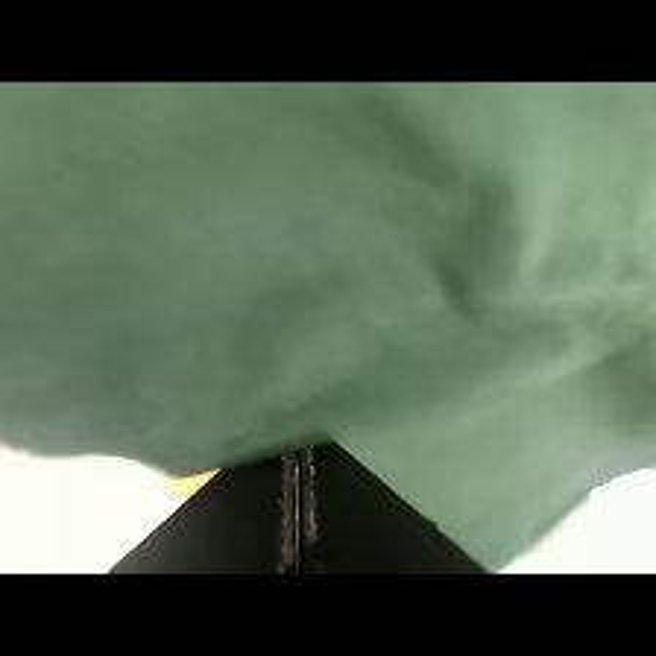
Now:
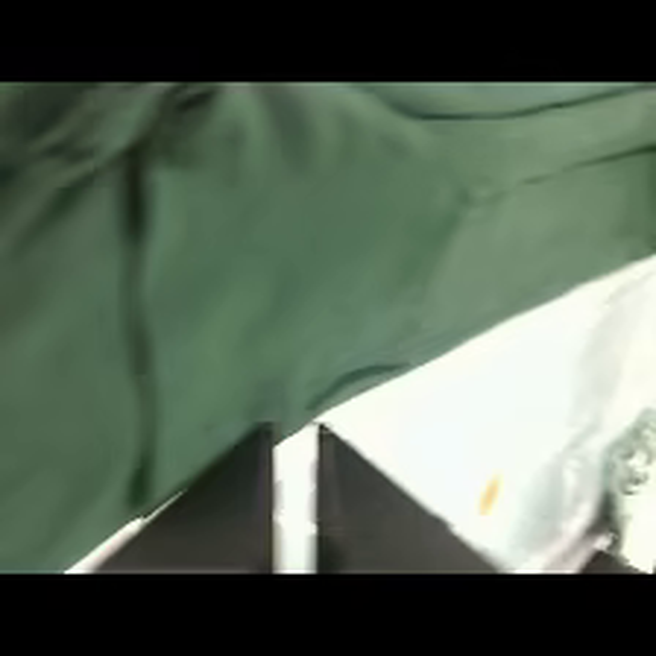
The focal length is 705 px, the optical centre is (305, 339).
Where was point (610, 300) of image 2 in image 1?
out of view
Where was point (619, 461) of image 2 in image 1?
out of view
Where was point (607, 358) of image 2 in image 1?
out of view
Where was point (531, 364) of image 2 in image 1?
out of view
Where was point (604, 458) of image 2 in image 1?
out of view
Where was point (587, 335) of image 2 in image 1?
out of view
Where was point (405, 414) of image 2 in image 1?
out of view
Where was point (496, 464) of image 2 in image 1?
out of view
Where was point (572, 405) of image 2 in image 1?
out of view
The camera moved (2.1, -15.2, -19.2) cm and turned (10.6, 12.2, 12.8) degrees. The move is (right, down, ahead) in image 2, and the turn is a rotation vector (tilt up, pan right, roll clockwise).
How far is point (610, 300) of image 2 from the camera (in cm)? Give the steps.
Match in image 1: out of view, so can't triangulate
Depth by eye ≈ 63.0 cm
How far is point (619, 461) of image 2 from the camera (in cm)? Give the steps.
Match in image 1: out of view, so can't triangulate
Depth by eye ≈ 78.7 cm
